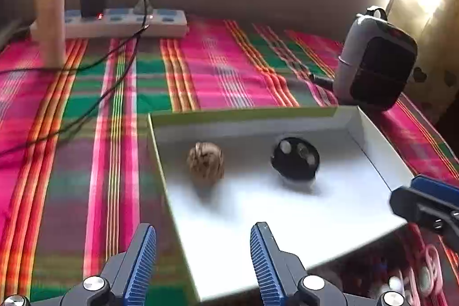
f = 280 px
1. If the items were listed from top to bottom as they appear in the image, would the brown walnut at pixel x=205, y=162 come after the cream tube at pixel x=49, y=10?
yes
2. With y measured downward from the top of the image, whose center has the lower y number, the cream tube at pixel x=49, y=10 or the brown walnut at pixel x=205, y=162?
the cream tube
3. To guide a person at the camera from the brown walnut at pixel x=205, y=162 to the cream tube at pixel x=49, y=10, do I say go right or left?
left
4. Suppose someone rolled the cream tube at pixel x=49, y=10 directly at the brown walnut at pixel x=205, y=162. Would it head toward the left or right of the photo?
right
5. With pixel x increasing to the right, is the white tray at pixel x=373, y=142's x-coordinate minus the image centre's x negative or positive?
positive
